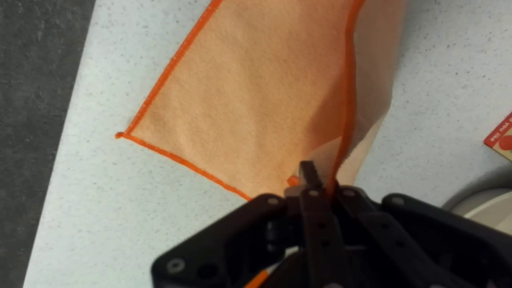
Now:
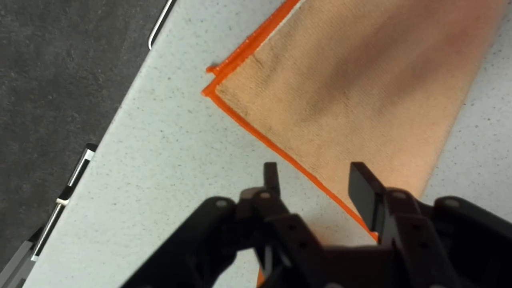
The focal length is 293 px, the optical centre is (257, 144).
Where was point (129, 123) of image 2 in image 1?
[65, 182]
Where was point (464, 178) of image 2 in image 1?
[372, 175]
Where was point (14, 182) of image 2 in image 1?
[8, 227]
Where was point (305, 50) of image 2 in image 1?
[195, 100]
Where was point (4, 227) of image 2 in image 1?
[7, 271]
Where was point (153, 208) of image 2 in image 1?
[108, 247]
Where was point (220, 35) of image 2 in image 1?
[120, 100]
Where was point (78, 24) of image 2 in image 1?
[41, 66]
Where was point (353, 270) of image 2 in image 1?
on the gripper
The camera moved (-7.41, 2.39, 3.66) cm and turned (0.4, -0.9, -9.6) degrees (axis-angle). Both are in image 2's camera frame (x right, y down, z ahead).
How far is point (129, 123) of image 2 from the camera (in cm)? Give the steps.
Same point in image 1: (65, 182)
Lens distortion: small
With the camera's turn undone = (65, 182) rotated by (-0.4, 0.9, 9.6) degrees = (68, 152)
Disparity in x = 68 - 129 = -61 px
Pixels from centre = 68 - 257 = -189 px
Depth = (focal length · move right - pixels from centre · move ahead) / disparity = (293 · (-7.41) - (-189) · 3.66) / (-61) = (-2171.13 - (-691.74)) / (-61) = -1479.39 / (-61) = 24.3 cm
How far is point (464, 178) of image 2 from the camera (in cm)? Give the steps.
Same point in image 1: (372, 175)
Lens distortion: small
With the camera's turn undone = (372, 175) rotated by (-0.4, 0.9, 9.6) degrees = (370, 197)
Disparity in x = 370 - 464 = -94 px
Pixels from centre = 370 - 257 = 113 px
Depth = (focal length · move right - pixels from centre · move ahead) / disparity = (293 · (-7.41) - 113 · 3.66) / (-94) = (-2171.13 - 413.58) / (-94) = -2584.71 / (-94) = 27.5 cm
